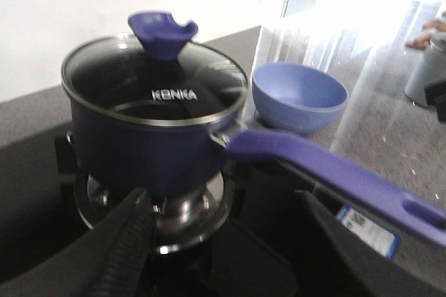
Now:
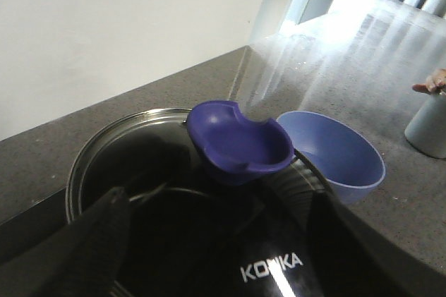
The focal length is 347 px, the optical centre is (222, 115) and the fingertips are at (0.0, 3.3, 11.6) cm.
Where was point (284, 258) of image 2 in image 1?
[183, 91]
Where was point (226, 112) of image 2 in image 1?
[161, 18]
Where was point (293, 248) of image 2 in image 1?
[192, 88]
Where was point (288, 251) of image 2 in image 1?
[187, 88]
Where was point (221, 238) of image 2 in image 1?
[145, 80]
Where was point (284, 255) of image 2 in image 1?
[183, 89]
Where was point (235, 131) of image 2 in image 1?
[166, 29]
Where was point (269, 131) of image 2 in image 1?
[187, 27]
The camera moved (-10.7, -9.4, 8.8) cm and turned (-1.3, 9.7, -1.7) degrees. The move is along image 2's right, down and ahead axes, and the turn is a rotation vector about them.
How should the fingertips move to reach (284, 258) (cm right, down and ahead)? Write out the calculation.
Match in image 1: (183, 91)
Lens distortion: small
Corrected for the turn = (183, 91) rotated by (1.3, -9.7, 1.7) degrees = (123, 80)
Parallax in y = 80 - 258 = -178 px
Pixels from centre = 80 - 115 = -35 px
Depth = (focal length × move down - pixels from centre × move ahead) / parallax = (347 × (-9.4) - (-35) × 8.8) / (-178) = (-3261.8 - (-308)) / (-178) = -2953.8 / (-178) = 16.6 cm
Right of the camera = (x - centre x) × depth / focal length = (284 - 222) × 16.6 / 347 = 3.0 cm
Down from the camera = (y - centre y) × depth / focal length = (258 - 115) × 16.6 / 347 = 6.8 cm
From the fingertips = (right, down, depth) - fingertips = (3.0, 6.8, 16.6) - (0.0, 3.3, 11.6) = (3.0, 3.5, 5.0) cm
Is that point where the fingertips would close? no
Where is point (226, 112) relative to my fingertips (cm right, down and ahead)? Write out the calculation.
Match in image 1: (161, 18)
Lens distortion: small
Corrected for the turn = (161, 18) rotated by (1.3, -9.7, 1.7) degrees = (101, 2)
Parallax in x = 101 - 226 = -125 px
Pixels from centre = 101 - 222 = -121 px
Depth = (focal length × move right - pixels from centre × move ahead) / parallax = (347 × (-10.7) - (-121) × 8.8) / (-125) = (-3712.9 - (-1064.8)) / (-125) = -2648.1 / (-125) = 21.2 cm
Right of the camera = (x - centre x) × depth / focal length = (226 - 222) × 21.2 / 347 = 0.2 cm
Down from the camera = (y - centre y) × depth / focal length = (112 - 115) × 21.2 / 347 = -0.2 cm
From the fingertips = (right, down, depth) - fingertips = (0.2, -0.2, 21.2) - (0.0, 3.3, 11.6) = (0.2, -3.5, 9.6) cm
Is that point where the fingertips would close? no
